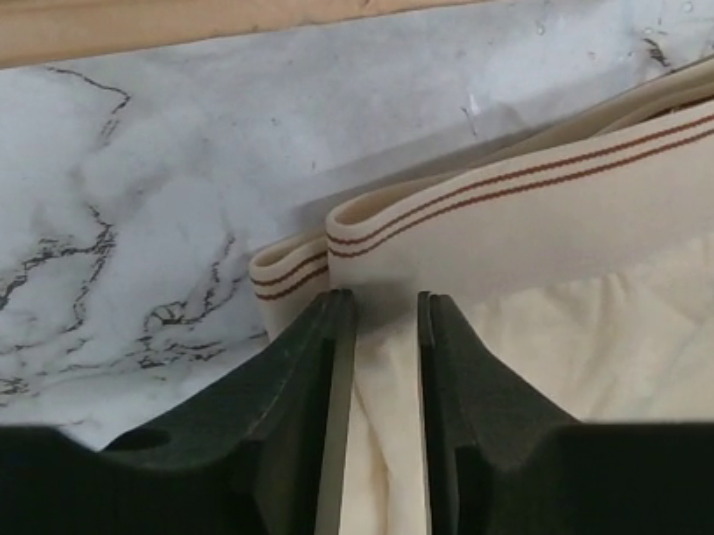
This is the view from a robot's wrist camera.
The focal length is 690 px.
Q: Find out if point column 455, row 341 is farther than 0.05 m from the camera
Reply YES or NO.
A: YES
